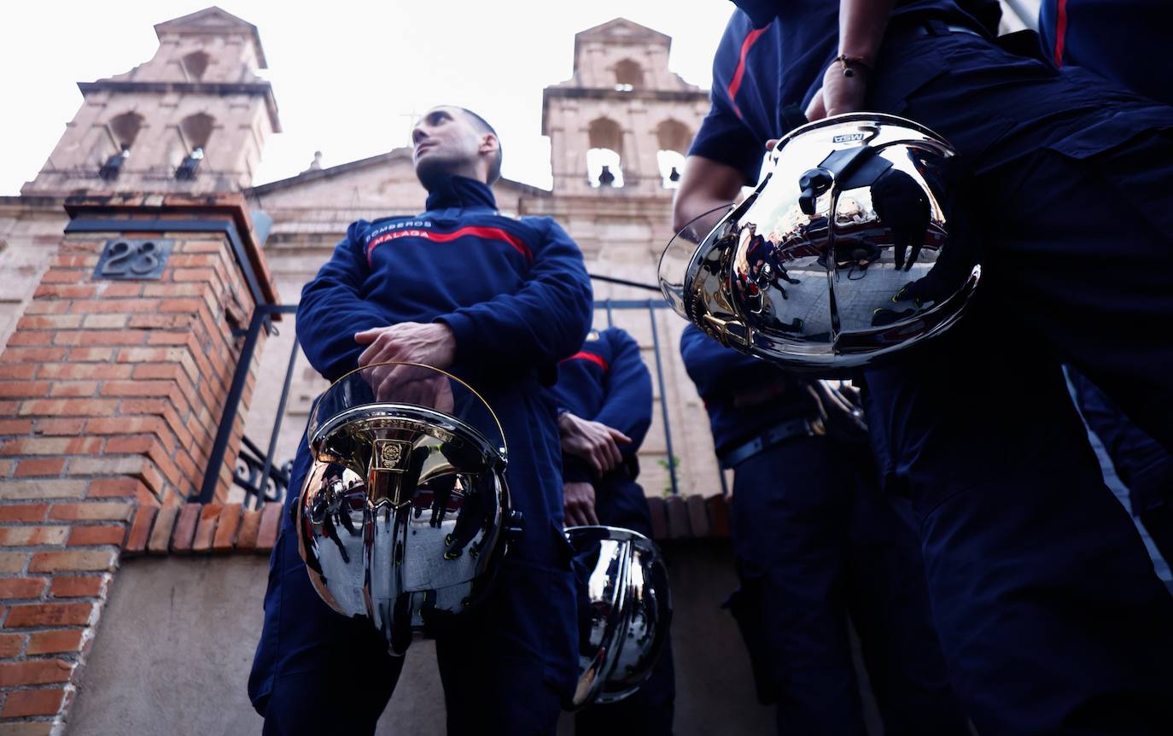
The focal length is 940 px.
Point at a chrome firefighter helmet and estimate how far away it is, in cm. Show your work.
Pixel: (831, 249)
Edges: (676, 310), (950, 200)
Size in pixels = √((950 − 676)² + (310 − 200)²) = 295 px
Real size ≈ 30.0 cm
Distance = focal length × real size / size in pixels = 940 × 30.0 / 295 = 95.6 cm
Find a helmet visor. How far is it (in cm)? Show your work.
Pixel: (406, 401)
Edges: (319, 397), (493, 411)
Size in pixels = √((493 − 319)² + (411 − 397)²) = 175 px
Real size ≈ 19.6 cm
Distance = focal length × real size / size in pixels = 940 × 19.6 / 175 = 105.3 cm
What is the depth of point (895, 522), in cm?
155.9
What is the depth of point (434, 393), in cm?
105.4
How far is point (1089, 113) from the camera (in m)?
0.92
